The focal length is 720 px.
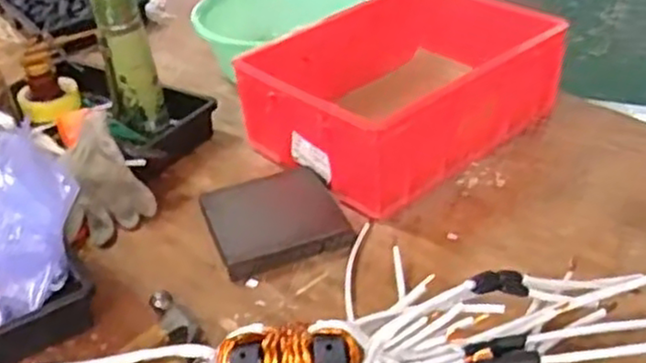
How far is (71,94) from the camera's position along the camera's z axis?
44.95 inches

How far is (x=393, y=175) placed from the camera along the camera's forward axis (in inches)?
35.60

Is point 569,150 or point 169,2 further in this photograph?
point 169,2

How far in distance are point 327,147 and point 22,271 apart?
387mm

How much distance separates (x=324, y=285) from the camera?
83.2 centimetres

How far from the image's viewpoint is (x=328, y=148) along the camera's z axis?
915 mm

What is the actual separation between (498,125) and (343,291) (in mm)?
365

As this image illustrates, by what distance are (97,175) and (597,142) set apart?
27.31 inches

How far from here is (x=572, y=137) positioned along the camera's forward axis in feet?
3.42

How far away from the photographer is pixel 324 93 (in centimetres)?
116.1

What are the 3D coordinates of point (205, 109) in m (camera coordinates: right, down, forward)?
(-0.178, -0.109, 1.096)

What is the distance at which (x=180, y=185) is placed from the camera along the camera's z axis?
40.69 inches

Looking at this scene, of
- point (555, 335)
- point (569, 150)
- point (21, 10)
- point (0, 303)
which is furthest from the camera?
point (21, 10)

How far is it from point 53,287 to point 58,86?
1.426 feet

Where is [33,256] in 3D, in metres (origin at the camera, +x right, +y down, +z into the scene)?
(-0.307, 0.079, 0.756)

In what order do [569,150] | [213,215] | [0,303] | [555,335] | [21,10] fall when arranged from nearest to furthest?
[555,335] → [0,303] → [213,215] → [569,150] → [21,10]

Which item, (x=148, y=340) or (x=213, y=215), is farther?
(x=213, y=215)

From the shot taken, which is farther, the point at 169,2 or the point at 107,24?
the point at 169,2

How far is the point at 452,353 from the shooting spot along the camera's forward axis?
26.84 inches

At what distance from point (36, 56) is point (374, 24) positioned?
530 mm

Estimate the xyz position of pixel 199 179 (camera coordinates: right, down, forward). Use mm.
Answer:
(-180, -3, 1044)

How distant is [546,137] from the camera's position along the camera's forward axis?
41.17 inches

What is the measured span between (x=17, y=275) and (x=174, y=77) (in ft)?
2.14
